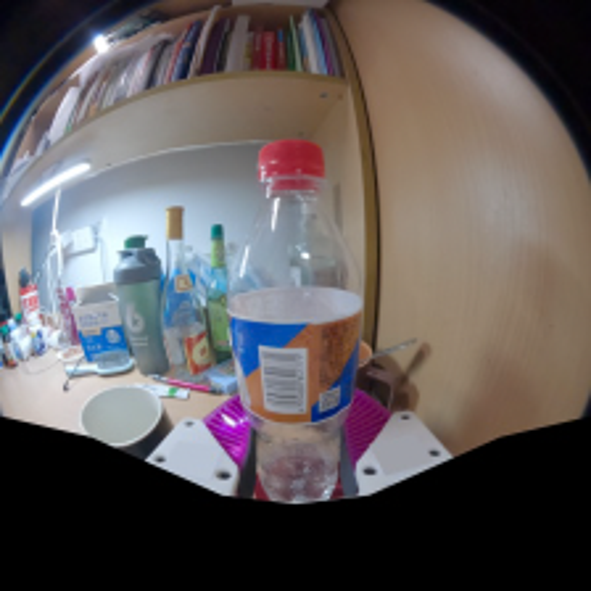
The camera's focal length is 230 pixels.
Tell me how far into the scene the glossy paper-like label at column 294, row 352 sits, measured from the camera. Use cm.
7.5
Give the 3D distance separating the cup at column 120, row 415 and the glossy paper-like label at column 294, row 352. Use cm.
20.9
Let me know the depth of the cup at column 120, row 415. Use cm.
14.5
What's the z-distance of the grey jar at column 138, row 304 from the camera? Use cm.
31.0
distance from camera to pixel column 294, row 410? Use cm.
8.1
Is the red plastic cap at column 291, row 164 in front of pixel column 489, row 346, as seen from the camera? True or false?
true
